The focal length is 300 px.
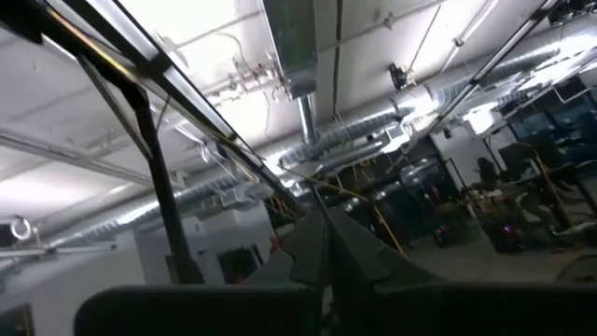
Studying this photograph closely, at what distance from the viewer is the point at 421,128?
5398mm

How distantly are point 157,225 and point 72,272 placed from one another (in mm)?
1350

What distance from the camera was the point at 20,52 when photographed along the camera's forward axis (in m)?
1.886

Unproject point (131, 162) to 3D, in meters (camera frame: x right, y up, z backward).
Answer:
(-1.956, 0.085, -3.576)

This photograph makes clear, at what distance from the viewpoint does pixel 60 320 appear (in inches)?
172.31

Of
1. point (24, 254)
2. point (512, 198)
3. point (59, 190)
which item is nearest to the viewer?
point (59, 190)

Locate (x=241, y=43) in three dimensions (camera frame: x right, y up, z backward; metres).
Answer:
(-0.452, 1.054, -2.508)

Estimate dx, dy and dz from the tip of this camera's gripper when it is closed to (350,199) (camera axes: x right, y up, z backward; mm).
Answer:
(988, -513, -5398)

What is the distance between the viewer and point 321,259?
70mm

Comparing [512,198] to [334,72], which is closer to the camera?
[334,72]

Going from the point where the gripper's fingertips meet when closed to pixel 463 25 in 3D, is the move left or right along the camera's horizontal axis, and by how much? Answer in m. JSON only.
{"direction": "right", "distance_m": 1.963}

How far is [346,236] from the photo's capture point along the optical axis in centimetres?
8.1

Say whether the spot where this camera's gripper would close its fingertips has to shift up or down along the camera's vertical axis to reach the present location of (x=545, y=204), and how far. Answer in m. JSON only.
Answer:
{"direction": "down", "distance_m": 0.465}

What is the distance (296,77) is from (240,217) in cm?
322.2

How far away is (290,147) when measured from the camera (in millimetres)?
4570

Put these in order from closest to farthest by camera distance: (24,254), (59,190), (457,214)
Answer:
(59,190)
(24,254)
(457,214)

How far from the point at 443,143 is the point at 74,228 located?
6.152 metres

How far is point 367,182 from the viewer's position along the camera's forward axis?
5.633m

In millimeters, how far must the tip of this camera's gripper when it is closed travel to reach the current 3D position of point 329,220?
17

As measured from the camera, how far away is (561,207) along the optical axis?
3977mm

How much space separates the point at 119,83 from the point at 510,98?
628.1 cm

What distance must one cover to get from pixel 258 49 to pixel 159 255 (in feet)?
13.401

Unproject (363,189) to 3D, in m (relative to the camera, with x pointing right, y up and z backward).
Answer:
(1.260, -0.369, -5.612)

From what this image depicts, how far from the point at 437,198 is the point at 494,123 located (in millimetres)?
1671

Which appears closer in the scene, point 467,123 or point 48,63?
point 48,63

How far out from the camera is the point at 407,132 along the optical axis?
18.223 ft

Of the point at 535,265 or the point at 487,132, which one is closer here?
the point at 535,265
